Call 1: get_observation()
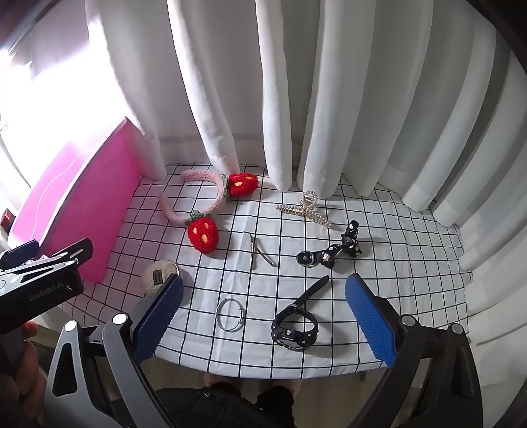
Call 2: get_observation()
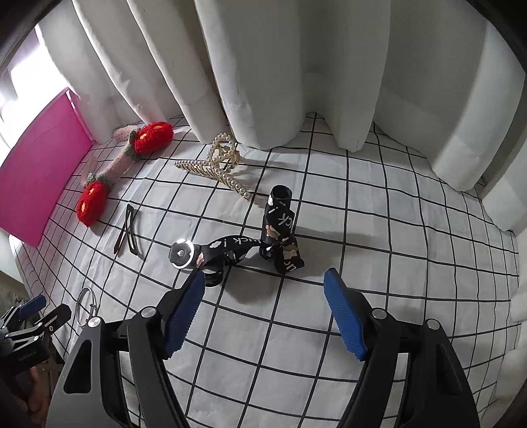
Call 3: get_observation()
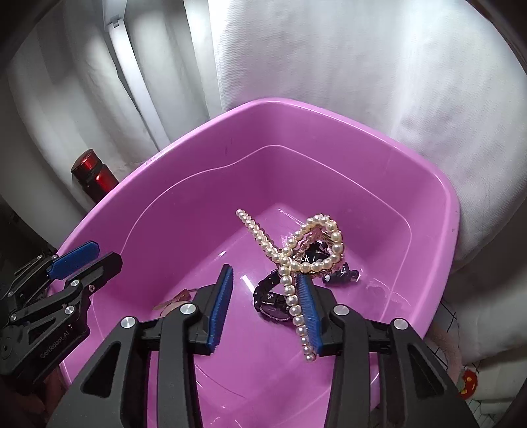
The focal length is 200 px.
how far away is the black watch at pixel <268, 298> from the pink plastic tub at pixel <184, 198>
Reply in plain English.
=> Measured point to point, the pink plastic tub at pixel <184, 198> and the black watch at pixel <268, 298> are 0.151 m apart.
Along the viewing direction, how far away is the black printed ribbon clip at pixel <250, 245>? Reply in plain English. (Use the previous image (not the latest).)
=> The scene depth at the black printed ribbon clip at pixel <250, 245> is 0.161 m.
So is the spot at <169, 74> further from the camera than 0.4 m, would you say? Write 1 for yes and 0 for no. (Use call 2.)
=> 0
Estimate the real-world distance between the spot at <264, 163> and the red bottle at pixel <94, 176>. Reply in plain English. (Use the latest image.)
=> The segment joining the spot at <264, 163> and the red bottle at pixel <94, 176> has a length of 0.324 m.
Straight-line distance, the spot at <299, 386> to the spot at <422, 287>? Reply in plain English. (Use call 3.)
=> The distance separating the spot at <299, 386> and the spot at <422, 287> is roughly 0.214 m.
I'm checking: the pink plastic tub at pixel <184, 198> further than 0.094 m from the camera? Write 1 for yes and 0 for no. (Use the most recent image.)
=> 1
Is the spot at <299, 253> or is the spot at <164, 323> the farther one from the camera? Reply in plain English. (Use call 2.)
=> Of the two, the spot at <299, 253> and the spot at <164, 323>, the farther is the spot at <299, 253>.
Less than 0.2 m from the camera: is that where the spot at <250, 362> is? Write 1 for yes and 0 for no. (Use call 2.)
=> 1
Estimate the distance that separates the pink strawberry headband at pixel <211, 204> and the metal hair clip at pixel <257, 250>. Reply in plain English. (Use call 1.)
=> A straight line from the pink strawberry headband at pixel <211, 204> to the metal hair clip at pixel <257, 250> would be 0.125 m long.
